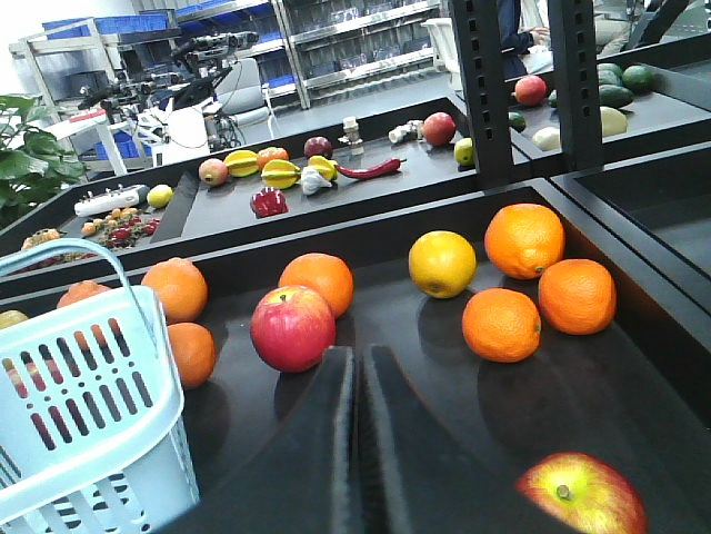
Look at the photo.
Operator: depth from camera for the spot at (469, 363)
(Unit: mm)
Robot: 569 mm.
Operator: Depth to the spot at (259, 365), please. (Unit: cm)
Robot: 66.8 cm.
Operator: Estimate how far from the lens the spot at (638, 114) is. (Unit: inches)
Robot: 47.8 in.
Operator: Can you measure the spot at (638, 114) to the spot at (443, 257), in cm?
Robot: 81.2 cm.
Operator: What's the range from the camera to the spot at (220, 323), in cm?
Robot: 79.6 cm.
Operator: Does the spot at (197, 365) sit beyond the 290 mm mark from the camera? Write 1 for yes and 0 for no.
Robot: 1
